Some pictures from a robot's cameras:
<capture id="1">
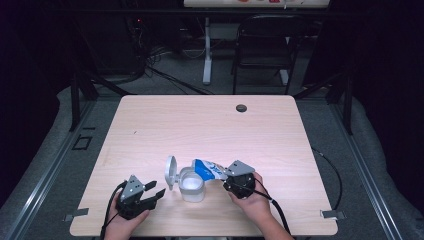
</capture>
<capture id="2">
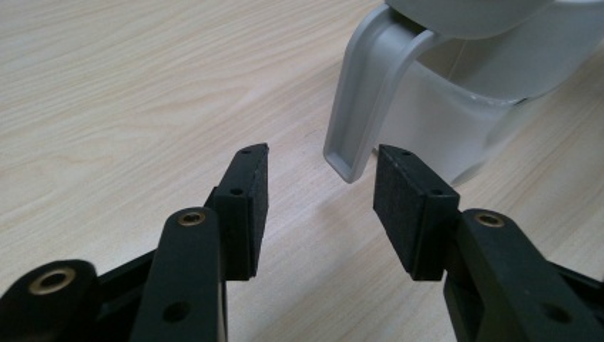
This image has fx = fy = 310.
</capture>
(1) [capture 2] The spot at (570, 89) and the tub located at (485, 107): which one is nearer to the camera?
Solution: the tub located at (485, 107)
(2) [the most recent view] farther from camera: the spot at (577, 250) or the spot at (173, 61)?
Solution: the spot at (173, 61)
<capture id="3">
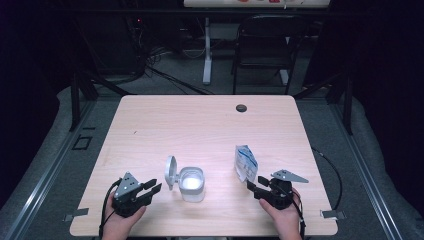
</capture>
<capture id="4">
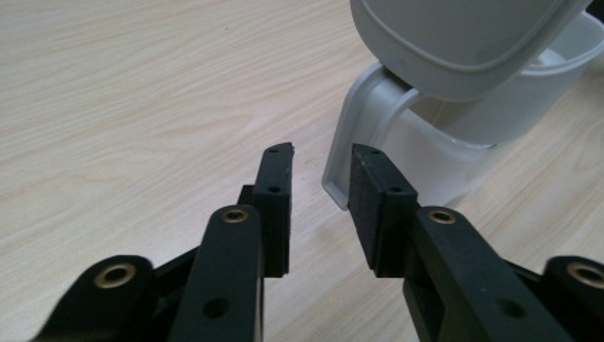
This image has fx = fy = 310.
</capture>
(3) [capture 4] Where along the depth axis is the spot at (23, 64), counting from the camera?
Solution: roughly 25 centimetres
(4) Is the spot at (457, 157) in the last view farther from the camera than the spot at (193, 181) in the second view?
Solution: no
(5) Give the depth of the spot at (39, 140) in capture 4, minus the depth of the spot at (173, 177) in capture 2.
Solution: 3 centimetres
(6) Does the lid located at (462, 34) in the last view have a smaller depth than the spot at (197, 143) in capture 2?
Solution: yes
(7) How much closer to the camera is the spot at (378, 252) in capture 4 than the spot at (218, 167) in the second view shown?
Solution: 9 centimetres
